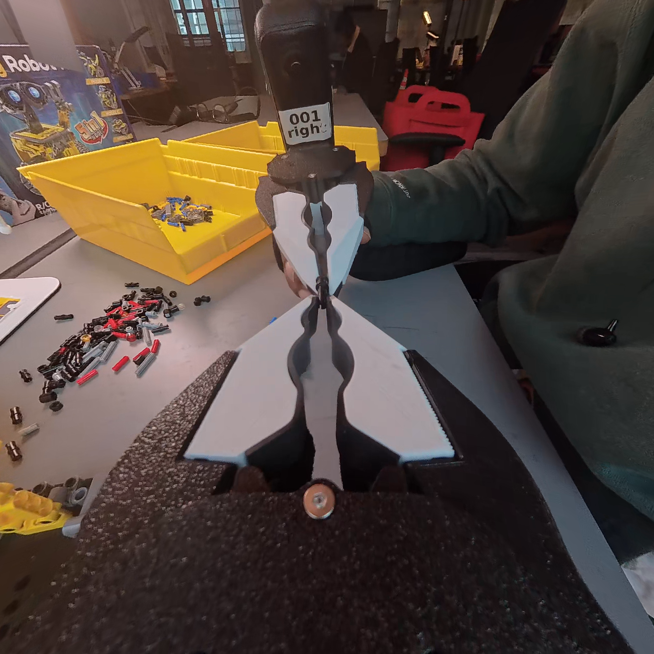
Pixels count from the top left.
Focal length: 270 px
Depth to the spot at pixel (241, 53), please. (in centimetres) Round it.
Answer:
402 centimetres
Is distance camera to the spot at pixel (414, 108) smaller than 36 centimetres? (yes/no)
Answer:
no
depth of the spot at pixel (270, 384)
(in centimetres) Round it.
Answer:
8 centimetres
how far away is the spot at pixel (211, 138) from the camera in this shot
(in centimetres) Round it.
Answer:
51 centimetres
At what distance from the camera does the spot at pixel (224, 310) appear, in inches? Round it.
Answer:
12 inches
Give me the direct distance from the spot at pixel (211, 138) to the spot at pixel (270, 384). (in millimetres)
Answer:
602 millimetres
